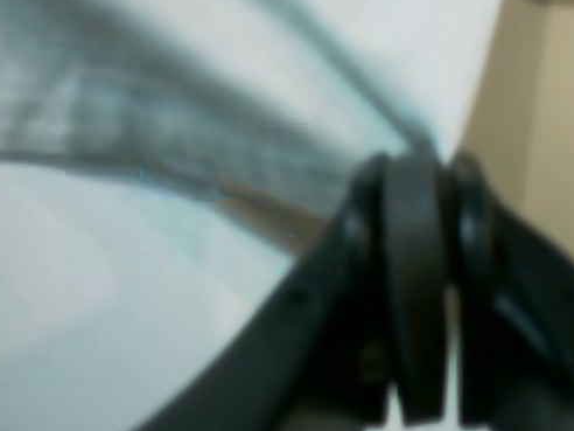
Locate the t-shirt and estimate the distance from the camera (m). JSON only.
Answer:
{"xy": [78, 118], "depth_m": 0.171}

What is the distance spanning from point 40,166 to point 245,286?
0.057m

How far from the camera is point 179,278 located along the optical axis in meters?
0.167

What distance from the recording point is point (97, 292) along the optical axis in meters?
0.173

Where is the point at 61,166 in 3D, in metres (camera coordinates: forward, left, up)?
(0.173, 0.052, 0.011)

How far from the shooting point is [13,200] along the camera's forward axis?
174 millimetres

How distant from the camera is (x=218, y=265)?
164mm

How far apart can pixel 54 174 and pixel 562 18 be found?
136 mm

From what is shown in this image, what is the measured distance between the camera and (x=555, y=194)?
0.160 m

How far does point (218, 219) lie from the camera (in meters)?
0.165

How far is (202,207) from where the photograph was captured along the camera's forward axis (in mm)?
166

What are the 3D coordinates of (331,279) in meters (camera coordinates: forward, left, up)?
(0.089, -0.007, -0.009)

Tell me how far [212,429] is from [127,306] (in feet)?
0.363

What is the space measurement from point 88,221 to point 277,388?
111mm

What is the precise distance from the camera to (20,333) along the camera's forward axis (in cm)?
18.0
